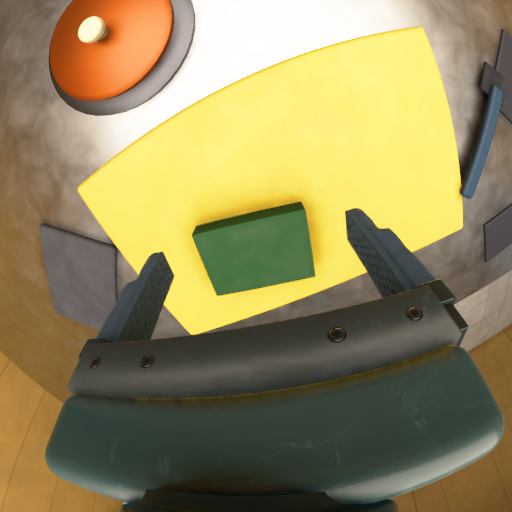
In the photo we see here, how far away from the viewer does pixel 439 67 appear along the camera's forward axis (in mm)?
221

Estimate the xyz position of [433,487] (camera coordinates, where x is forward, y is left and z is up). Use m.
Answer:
(1.256, -1.593, -2.078)

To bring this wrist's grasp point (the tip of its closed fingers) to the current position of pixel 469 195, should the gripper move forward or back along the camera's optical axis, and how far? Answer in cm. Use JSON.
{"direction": "forward", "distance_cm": 13.9}

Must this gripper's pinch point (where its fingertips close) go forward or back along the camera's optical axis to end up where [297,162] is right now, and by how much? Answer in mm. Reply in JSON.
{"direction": "forward", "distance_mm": 138}

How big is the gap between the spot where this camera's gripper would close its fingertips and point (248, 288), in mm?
207

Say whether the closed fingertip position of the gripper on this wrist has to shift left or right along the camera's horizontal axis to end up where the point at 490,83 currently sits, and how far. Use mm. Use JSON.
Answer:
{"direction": "right", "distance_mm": 345}

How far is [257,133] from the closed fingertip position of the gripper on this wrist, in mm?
179

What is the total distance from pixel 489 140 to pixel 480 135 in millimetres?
18

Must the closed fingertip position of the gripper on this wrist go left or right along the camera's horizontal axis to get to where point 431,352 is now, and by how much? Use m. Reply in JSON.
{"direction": "right", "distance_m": 0.040}

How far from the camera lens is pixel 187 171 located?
294mm

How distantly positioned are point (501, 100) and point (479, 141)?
0.085 meters

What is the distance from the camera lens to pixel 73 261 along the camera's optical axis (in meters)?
0.363

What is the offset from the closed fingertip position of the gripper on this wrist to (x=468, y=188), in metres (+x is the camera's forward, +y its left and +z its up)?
(0.133, -0.317, 0.094)

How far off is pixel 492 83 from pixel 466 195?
188mm

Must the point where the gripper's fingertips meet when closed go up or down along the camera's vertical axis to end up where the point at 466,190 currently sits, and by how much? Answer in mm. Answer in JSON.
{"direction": "up", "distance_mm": 91}

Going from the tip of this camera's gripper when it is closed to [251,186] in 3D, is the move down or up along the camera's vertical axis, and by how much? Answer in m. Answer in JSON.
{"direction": "up", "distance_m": 0.077}

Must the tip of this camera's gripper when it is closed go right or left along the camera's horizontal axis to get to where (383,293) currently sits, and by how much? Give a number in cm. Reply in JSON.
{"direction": "right", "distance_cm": 5.6}

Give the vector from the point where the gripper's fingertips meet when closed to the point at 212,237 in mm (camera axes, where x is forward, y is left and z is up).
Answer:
(159, 52, 16)

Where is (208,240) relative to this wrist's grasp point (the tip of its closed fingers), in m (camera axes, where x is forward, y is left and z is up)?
(0.161, 0.057, 0.012)

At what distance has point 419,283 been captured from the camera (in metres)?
0.078
